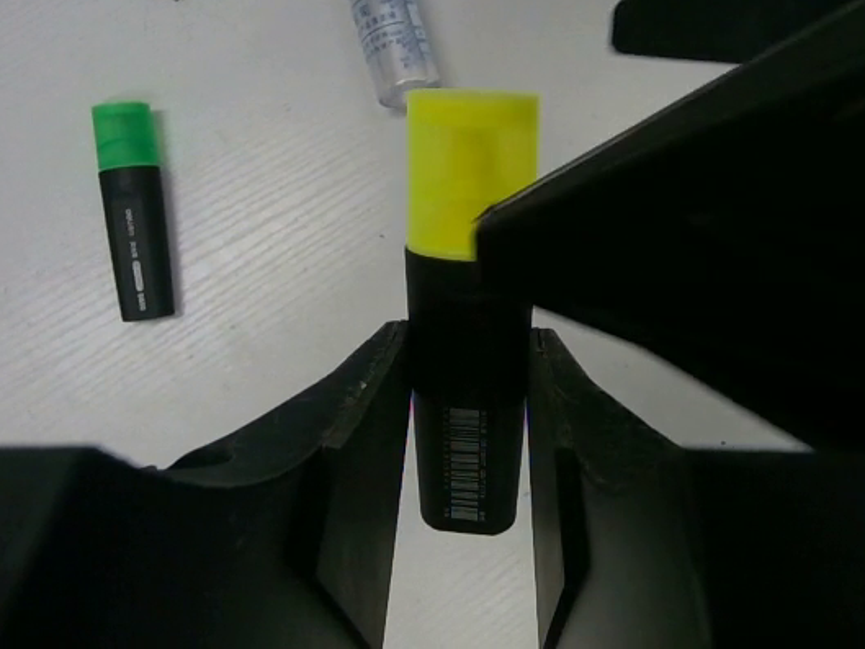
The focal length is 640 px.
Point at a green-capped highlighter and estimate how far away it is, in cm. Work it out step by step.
Position in the image: (125, 126)
Endpoints: (122, 103), (146, 319)
Apparent size = √((146 − 122)² + (319 − 103)²) = 217 px
Actual size ≈ 10.4 cm
Distance = focal length × actual size / apparent size = 640 × 10.4 / 217 = 30.7 cm
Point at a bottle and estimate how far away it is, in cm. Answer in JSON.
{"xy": [386, 15], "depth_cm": 30.1}
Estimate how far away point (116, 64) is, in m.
0.318
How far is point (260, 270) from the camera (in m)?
0.315
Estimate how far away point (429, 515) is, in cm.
15.3
